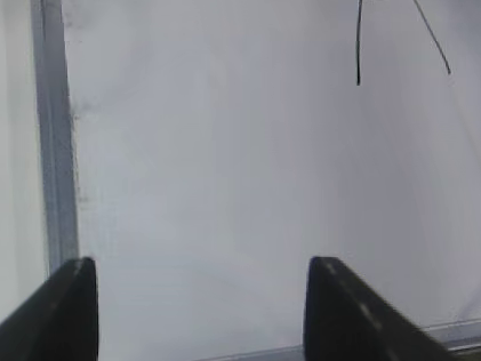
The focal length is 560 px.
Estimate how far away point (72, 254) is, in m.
0.312
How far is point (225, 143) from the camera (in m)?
0.338
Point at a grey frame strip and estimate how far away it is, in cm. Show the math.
Location: (48, 31)
Endpoints: (36, 84), (66, 82)
Size in pixels = √((66 − 36)² + (84 − 82)²) = 30 px
Physical size ≈ 1.7 cm
Distance = focal length × physical size ÷ size in pixels = 560 × 1.7 ÷ 30 = 31.7 cm
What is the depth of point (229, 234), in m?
0.329
